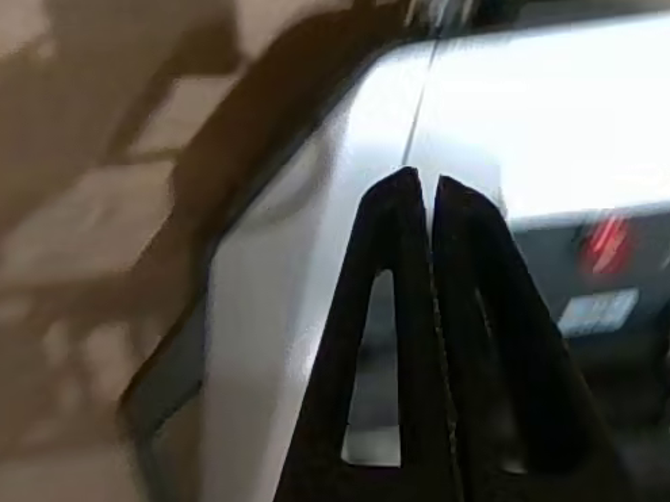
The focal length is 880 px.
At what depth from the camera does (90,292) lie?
0.854 metres

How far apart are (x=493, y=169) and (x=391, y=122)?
0.065 meters

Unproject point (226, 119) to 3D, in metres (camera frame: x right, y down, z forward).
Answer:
(-0.094, -0.116, 0.773)

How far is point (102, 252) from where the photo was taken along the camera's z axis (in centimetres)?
83.3

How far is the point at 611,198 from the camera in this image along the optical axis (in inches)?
19.98

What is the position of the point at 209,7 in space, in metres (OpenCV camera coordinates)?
(-0.104, -0.203, 0.731)

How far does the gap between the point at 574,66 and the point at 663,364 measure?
27.6 cm

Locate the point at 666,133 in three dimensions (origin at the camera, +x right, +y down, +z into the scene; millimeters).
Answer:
(183, -66, 483)

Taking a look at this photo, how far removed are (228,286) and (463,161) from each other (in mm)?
163

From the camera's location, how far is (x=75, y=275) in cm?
84.5

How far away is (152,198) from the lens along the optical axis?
805mm

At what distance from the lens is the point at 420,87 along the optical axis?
0.461 metres

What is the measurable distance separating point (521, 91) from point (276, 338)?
0.686 ft

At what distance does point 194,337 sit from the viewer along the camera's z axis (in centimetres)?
56.9

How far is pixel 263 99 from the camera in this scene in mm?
764

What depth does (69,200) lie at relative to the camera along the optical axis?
81.0 centimetres
